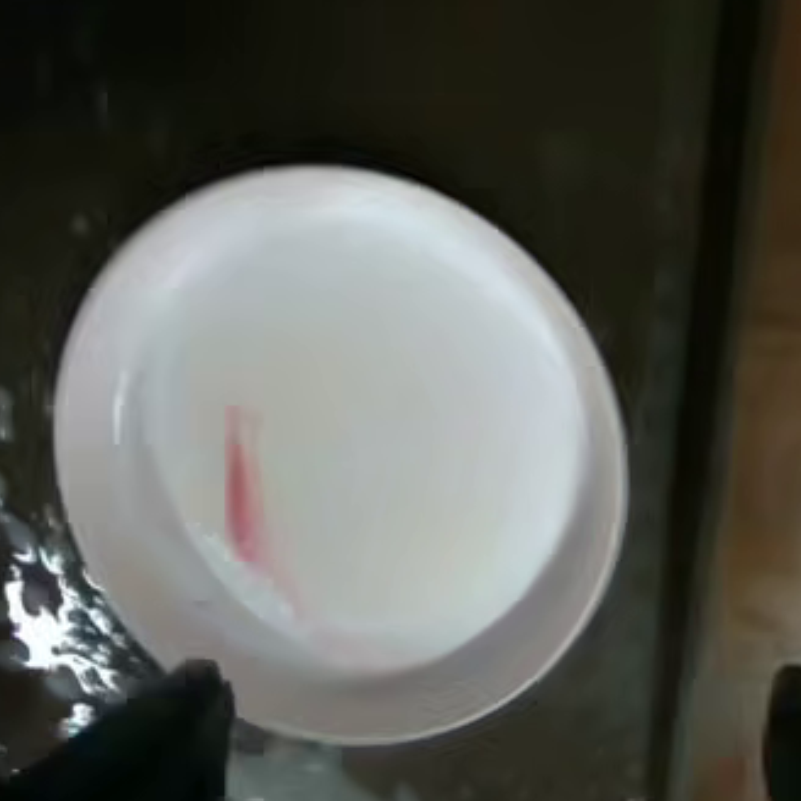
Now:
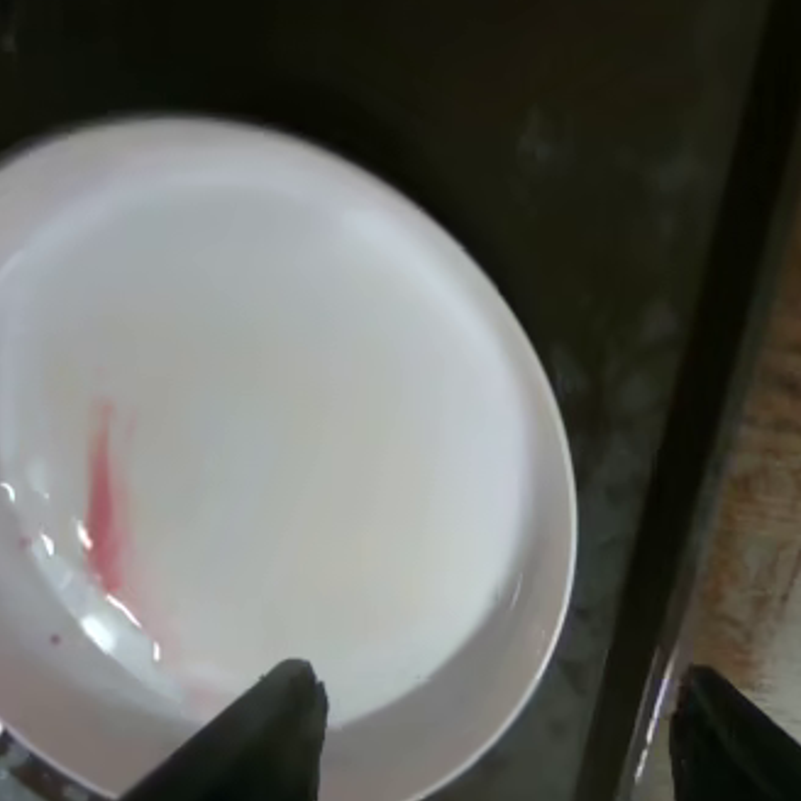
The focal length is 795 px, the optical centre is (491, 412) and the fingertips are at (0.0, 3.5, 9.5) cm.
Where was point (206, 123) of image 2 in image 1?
[303, 173]
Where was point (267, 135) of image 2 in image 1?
[348, 175]
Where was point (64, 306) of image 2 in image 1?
[201, 334]
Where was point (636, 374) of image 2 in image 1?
[656, 322]
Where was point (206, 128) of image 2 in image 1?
[303, 176]
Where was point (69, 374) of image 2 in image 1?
[207, 388]
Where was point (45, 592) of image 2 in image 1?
[197, 563]
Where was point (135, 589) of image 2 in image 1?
[270, 559]
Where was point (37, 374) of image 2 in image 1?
[183, 391]
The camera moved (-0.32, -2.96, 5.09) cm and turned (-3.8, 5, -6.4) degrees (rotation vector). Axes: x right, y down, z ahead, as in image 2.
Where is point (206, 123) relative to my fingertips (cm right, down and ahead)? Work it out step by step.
Match in image 1: (303, 173)
Lens distortion: small
With the camera's turn undone = (303, 173) rotated by (3.8, -5, 6.4) degrees = (255, 83)
Parallax in x = 255 - 206 = 49 px
Pixels from centre = 255 - 491 = -236 px
Depth = (focal length * move right - pixels from centre * move ahead) / parallax = (795 * (-0.32) - (-236) * 5.09) / 49 = (-254.4 - (-1201.24)) / 49 = 946.84 / 49 = 19.3 cm
Right of the camera = (x - centre x) * depth / focal length = (206 - 491) * 19.3 / 795 = -6.9 cm
Down from the camera = (y - centre y) * depth / focal length = (123 - 412) * 19.3 / 795 = -7.0 cm
Offset = (right, down, depth) - fingertips = (-6.9, -7.0, 19.3) - (0.0, 3.5, 9.5) = (-6.9, -10.5, 9.8) cm
Is that point where the fingertips would close? no
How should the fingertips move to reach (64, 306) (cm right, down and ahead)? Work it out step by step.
Match in image 1: (201, 334)
Lens distortion: small
With the camera's turn undone = (201, 334) rotated by (3.8, -5, 6.4) degrees = (130, 239)
Parallax in y = 239 - 306 = -67 px
Pixels from centre = 239 - 412 = -173 px
Depth = (focal length * move down - pixels from centre * move ahead) / parallax = (795 * (-2.96) - (-173) * 5.09) / (-67) = (-2353.2 - (-880.57)) / (-67) = -1472.63 / (-67) = 22.0 cm
Right of the camera = (x - centre x) * depth / focal length = (64 - 491) * 22.0 / 795 = -11.8 cm
Down from the camera = (y - centre y) * depth / focal length = (306 - 412) * 22.0 / 795 = -2.9 cm
Offset = (right, down, depth) - fingertips = (-11.8, -2.9, 22.0) - (0.0, 3.5, 9.5) = (-11.8, -6.4, 12.5) cm
Is that point where the fingertips would close? no
